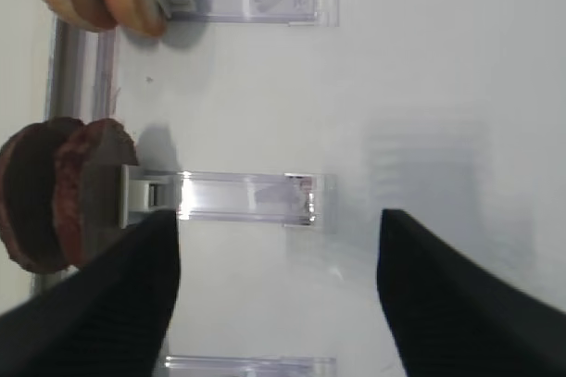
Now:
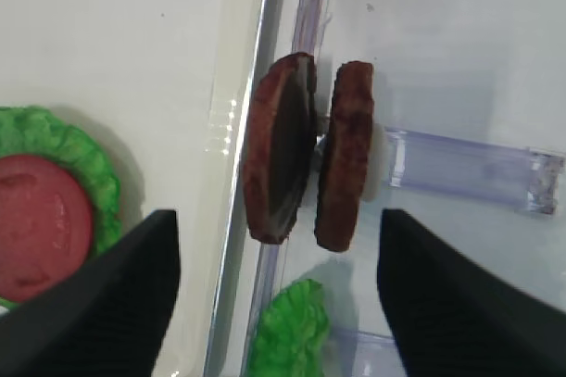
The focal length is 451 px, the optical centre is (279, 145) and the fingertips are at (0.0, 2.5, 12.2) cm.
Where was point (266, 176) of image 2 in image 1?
[3, 211]
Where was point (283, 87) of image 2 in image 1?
[17, 142]
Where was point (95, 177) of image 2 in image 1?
out of view
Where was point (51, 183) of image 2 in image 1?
out of view
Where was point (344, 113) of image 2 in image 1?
[60, 154]
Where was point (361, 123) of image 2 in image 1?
[68, 159]
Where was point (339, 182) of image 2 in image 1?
[58, 207]
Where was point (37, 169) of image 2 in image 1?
out of view
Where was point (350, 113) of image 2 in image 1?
[63, 153]
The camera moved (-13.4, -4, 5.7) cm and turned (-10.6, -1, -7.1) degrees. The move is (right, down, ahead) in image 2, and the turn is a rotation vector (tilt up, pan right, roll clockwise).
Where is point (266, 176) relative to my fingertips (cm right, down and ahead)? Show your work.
Match in image 1: (3, 211)
Lens distortion: small
Corrected for the turn = (3, 211) rotated by (10.6, 1, 7.1) degrees = (14, 93)
Parallax in x = 14 - 266 = -252 px
Pixels from centre = 14 - 279 = -265 px
Depth = (focal length * move right - pixels from centre * move ahead) / parallax = (451 * (-13.4) - (-265) * 5.7) / (-252) = (-6043.4 - (-1510.5)) / (-252) = -4532.9 / (-252) = 18.0 cm
Right of the camera = (x - centre x) * depth / focal length = (266 - 279) * 18.0 / 451 = -0.5 cm
Down from the camera = (y - centre y) * depth / focal length = (176 - 145) * 18.0 / 451 = 1.2 cm
Offset = (right, down, depth) - fingertips = (-0.5, 1.2, 18.0) - (0.0, 2.5, 12.2) = (-0.5, -1.3, 5.8) cm
Between the fingers? no
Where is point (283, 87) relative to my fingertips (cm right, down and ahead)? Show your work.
Match in image 1: (17, 142)
Lens distortion: small
Corrected for the turn = (17, 142) rotated by (10.6, 1, 7.1) degrees = (29, 25)
Parallax in x = 29 - 283 = -254 px
Pixels from centre = 29 - 279 = -250 px
Depth = (focal length * move right - pixels from centre * move ahead) / parallax = (451 * (-13.4) - (-250) * 5.7) / (-254) = (-6043.4 - (-1425)) / (-254) = -4618.4 / (-254) = 18.2 cm
Right of the camera = (x - centre x) * depth / focal length = (283 - 279) * 18.2 / 451 = 0.2 cm
Down from the camera = (y - centre y) * depth / focal length = (87 - 145) * 18.2 / 451 = -2.3 cm
Offset = (right, down, depth) - fingertips = (0.2, -2.3, 18.2) - (0.0, 2.5, 12.2) = (0.2, -4.8, 6.0) cm
Between the fingers? no
